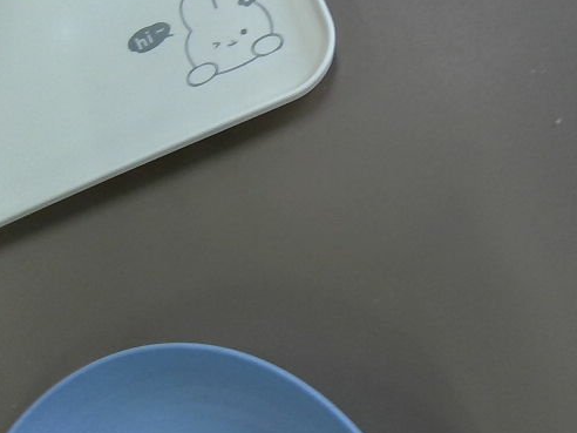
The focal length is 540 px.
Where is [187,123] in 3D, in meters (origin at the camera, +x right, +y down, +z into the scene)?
(-0.056, -0.051, 0.299)

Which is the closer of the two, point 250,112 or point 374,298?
point 374,298

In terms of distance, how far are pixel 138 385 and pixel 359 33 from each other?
207 mm

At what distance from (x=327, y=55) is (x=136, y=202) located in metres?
0.130

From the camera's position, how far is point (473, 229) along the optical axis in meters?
0.250

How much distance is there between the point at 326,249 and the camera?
26.7 cm

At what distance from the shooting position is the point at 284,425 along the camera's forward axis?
9.53 inches

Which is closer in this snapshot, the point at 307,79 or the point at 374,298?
the point at 374,298

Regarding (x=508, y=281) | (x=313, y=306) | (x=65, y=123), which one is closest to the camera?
(x=508, y=281)

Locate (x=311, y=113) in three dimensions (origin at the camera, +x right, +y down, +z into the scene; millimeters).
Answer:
(12, -55, 284)

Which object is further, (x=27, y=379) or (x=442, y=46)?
(x=27, y=379)

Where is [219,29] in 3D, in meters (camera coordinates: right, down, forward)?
(-0.039, -0.107, 0.308)

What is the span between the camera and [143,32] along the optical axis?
32.2cm

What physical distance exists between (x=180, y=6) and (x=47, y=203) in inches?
5.35

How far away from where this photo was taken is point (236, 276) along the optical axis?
0.277m

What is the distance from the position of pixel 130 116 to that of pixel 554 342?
24.6 centimetres

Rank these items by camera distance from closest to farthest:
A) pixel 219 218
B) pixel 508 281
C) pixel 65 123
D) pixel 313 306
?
pixel 508 281
pixel 313 306
pixel 219 218
pixel 65 123

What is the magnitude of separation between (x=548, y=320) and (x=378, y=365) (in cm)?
7.7

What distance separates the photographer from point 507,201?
0.248 metres

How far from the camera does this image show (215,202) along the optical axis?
0.288m

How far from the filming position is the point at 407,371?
0.245m

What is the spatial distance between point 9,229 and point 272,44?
184 mm

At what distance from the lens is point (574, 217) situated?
0.783ft
